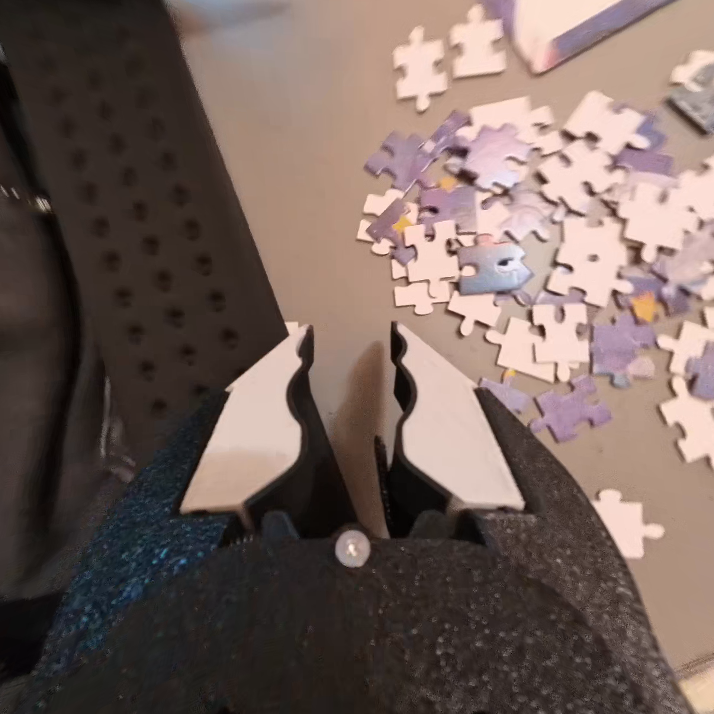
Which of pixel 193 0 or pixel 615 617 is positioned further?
pixel 193 0

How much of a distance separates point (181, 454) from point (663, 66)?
0.998 ft

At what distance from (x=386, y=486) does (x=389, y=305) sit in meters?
0.10

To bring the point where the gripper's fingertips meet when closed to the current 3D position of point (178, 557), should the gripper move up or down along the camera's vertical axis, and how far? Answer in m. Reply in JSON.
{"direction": "down", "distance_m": 0.051}

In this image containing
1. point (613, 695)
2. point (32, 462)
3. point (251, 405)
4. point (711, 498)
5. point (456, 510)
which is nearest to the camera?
point (613, 695)

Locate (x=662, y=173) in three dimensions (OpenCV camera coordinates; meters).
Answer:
(0.167, -0.101, 0.164)

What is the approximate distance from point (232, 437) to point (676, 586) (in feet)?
0.76

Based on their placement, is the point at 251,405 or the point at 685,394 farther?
the point at 685,394

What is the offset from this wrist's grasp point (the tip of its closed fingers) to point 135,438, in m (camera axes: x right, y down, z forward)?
(-0.115, 0.058, 0.004)

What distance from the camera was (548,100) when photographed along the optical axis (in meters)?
0.17

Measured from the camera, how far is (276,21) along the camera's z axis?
18.8 centimetres

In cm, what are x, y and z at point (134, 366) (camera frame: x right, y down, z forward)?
(-11.8, 0.5, 15.9)

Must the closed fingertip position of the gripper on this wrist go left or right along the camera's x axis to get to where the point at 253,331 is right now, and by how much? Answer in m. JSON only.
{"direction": "left", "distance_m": 0.054}

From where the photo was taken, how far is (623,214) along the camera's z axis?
0.16 metres

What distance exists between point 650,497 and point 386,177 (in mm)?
226

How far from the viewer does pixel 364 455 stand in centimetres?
16.8

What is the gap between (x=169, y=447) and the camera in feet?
0.24

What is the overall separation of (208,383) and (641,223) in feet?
0.81

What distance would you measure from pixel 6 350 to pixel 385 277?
21.2cm

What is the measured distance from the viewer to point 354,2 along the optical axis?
0.607 ft

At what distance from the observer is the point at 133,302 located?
0.16m

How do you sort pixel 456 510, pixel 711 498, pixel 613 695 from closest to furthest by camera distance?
pixel 613 695 < pixel 456 510 < pixel 711 498

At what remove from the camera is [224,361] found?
156 mm

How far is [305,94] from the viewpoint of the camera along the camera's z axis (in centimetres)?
18.4

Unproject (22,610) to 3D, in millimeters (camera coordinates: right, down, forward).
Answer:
(-203, 154, 182)

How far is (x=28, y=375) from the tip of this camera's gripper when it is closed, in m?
0.19
